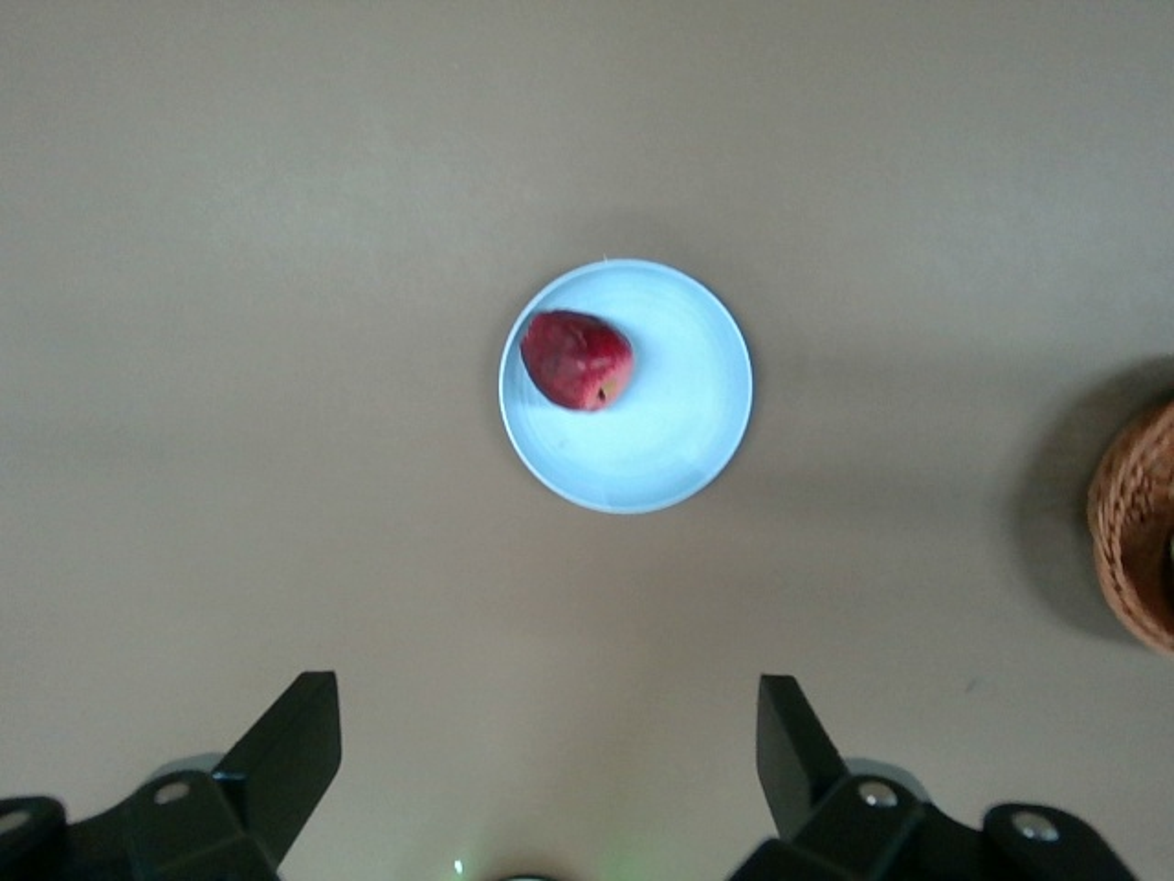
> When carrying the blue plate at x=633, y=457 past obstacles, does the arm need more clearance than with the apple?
Yes.
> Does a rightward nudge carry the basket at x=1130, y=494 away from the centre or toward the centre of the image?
Away from the centre.
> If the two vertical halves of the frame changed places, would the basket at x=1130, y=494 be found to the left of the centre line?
Yes.
